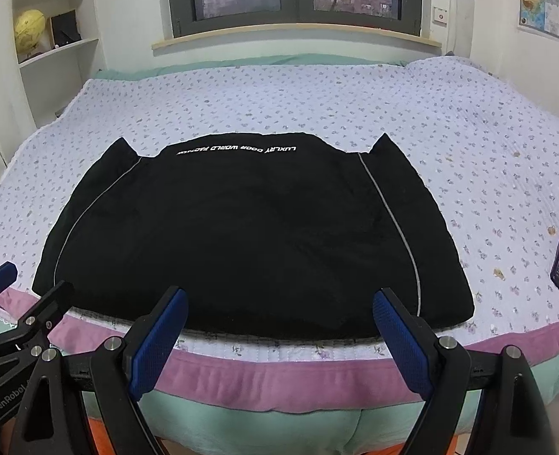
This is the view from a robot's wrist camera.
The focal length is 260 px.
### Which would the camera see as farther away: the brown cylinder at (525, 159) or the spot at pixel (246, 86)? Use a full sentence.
I can't find the brown cylinder in this picture.

### For this image, determine the depth of the spot at pixel (198, 306). Use a full sentence.
Relative to the camera, the spot at pixel (198, 306) sits at a depth of 0.206 metres.

### Give a pixel on a black garment, and its distance along the optical axis in meters.
(241, 234), 0.240 metres

